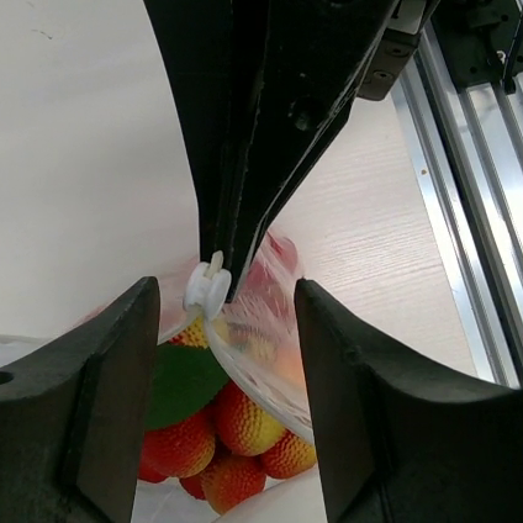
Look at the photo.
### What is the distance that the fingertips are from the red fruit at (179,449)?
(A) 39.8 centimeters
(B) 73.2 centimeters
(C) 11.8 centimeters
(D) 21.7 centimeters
(C)

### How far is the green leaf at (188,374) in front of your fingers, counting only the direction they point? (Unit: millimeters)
9 millimeters

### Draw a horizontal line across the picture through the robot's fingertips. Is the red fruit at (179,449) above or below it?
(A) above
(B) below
(B)

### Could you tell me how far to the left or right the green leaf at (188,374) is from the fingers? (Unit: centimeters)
left 2.0 centimeters

